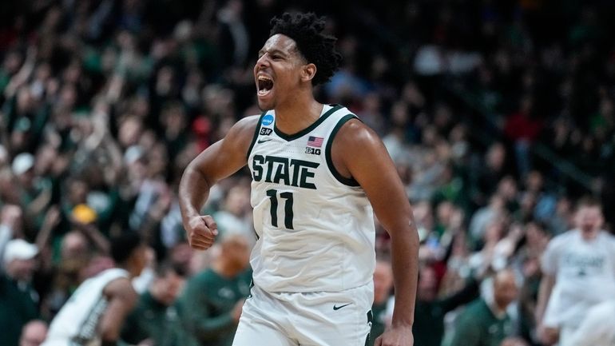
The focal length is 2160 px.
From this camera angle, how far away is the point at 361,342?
9586 millimetres

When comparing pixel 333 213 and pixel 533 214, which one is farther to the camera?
pixel 533 214

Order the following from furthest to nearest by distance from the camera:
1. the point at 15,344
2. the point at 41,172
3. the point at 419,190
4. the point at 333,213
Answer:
the point at 419,190, the point at 41,172, the point at 15,344, the point at 333,213

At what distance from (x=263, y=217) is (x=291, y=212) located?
0.83ft

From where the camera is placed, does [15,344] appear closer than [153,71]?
Yes

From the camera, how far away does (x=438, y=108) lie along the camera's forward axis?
109ft

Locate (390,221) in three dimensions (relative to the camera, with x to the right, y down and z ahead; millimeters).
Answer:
(356, 210, 9320)

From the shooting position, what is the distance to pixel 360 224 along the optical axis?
9711 millimetres

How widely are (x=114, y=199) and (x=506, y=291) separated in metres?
8.32

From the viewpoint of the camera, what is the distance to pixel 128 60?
30.6m

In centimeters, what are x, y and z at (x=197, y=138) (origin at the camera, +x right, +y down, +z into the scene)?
(-145, -45, 2855)

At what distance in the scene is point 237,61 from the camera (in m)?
33.2

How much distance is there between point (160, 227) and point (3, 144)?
117 inches

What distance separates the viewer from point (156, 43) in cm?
3183

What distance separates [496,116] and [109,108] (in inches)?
321

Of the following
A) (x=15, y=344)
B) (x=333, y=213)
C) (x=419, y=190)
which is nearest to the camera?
(x=333, y=213)

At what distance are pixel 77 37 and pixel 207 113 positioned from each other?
3170 mm

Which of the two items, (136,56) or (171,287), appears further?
(136,56)

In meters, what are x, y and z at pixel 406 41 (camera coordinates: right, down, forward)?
(1.69, -2.25, 37.00)

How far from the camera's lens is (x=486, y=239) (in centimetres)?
2544

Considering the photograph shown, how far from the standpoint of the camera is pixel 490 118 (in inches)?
1328

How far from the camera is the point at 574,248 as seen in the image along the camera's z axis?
18.7m

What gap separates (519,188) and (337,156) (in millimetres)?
21078
